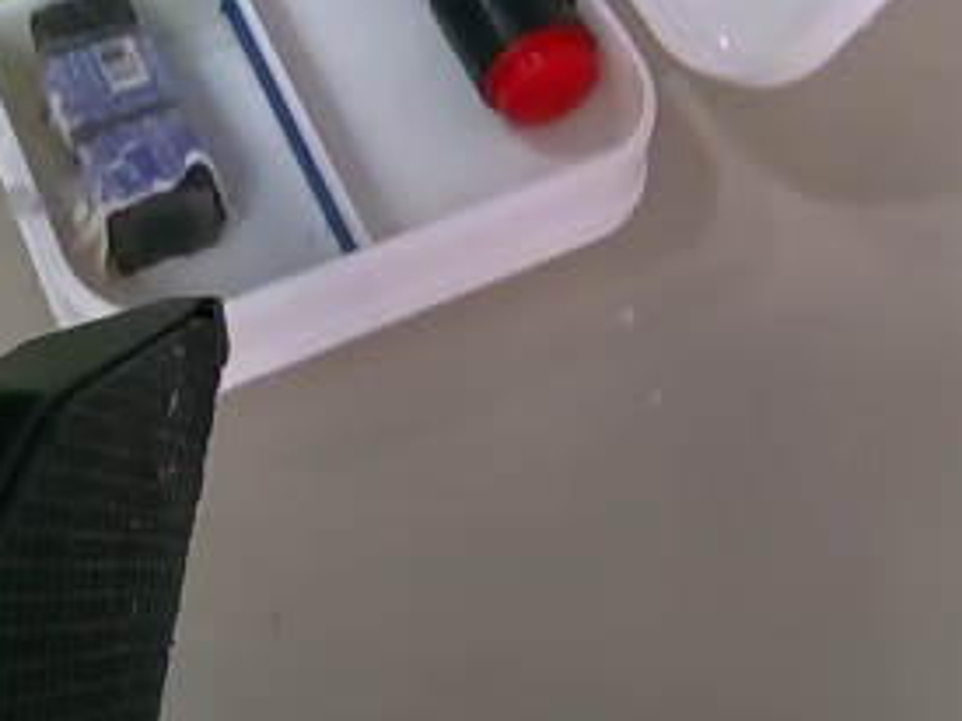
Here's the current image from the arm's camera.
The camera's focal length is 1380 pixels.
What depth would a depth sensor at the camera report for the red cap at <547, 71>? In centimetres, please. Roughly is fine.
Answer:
20 cm
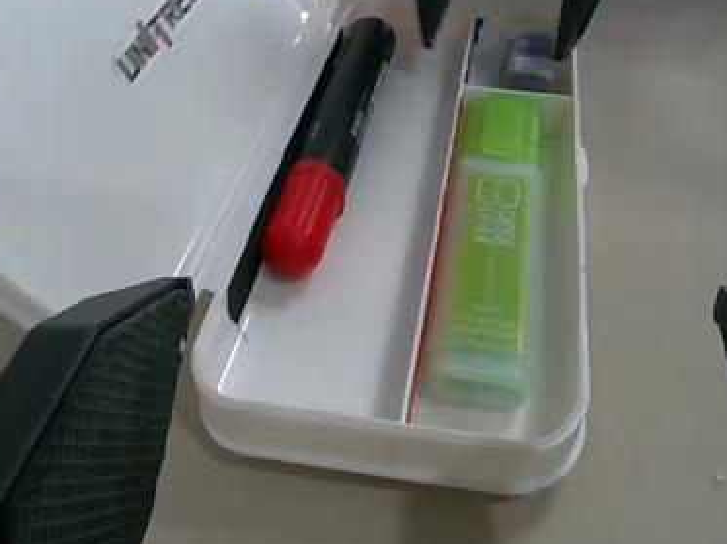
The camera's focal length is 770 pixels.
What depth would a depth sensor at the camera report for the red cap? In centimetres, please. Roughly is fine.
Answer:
21 cm
